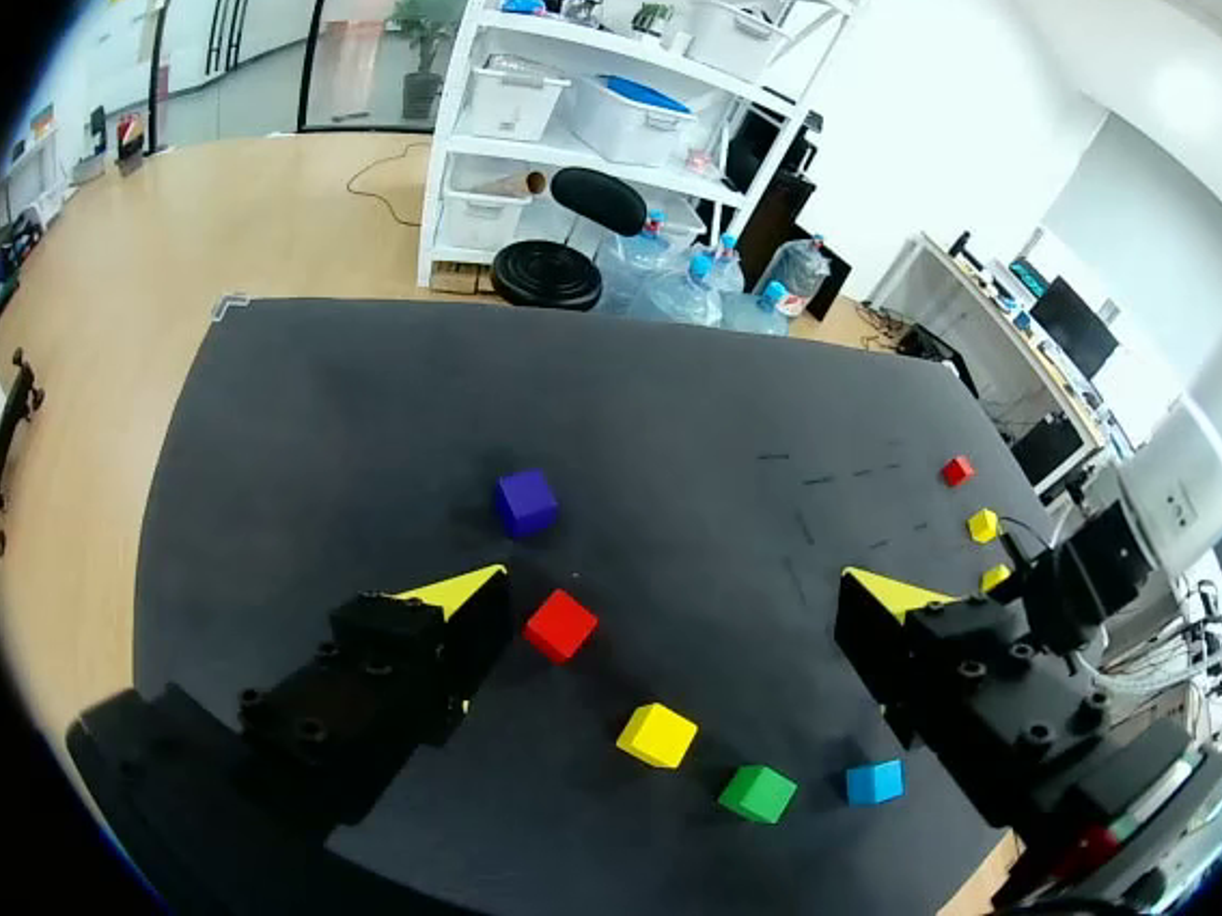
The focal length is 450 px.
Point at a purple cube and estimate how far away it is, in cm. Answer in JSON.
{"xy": [529, 507], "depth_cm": 26.2}
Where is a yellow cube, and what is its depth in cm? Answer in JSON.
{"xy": [658, 733], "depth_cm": 19.8}
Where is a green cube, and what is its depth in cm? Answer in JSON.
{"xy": [759, 792], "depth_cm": 18.8}
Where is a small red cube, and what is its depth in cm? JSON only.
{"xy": [561, 623], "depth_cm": 22.2}
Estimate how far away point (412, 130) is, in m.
2.228
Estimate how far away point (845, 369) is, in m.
0.611
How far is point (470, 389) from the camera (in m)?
0.333
